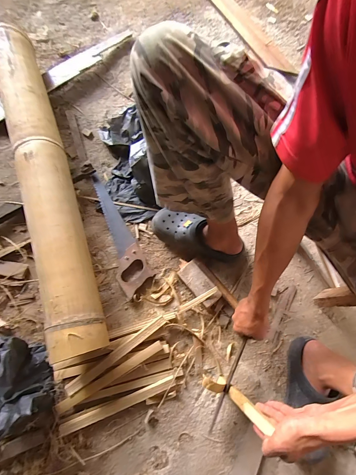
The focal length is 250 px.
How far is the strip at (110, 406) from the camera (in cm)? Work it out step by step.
Endpoints: (58, 431), (174, 379)
True span ≈ 30.1 cm
Apparent span = √((174 - 58)² + (431 - 379)²) = 127 px
Depth = focal length × true span / apparent span = 250 × 30.1 / 127 = 59.3 cm
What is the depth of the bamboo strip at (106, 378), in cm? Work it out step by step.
Endpoints: (57, 411), (162, 344)
True span ≈ 29.6 cm
Apparent span = √((162 - 57)² + (411 - 344)²) = 125 px
Depth = focal length × true span / apparent span = 250 × 29.6 / 125 = 59.2 cm
